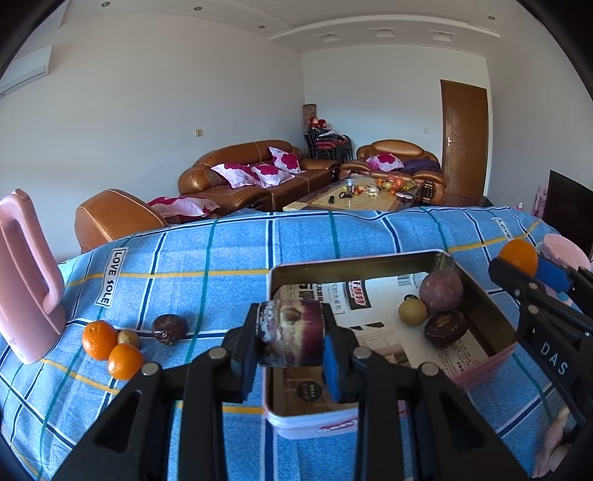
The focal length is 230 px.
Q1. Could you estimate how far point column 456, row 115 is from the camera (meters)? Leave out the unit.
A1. 2.54

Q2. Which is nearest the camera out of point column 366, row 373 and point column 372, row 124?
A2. point column 366, row 373

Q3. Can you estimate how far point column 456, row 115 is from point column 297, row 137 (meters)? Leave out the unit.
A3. 2.98

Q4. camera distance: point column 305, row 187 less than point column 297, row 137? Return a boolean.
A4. True

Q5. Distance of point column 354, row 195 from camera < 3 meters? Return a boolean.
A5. True

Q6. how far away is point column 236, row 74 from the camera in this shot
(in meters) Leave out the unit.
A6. 2.34

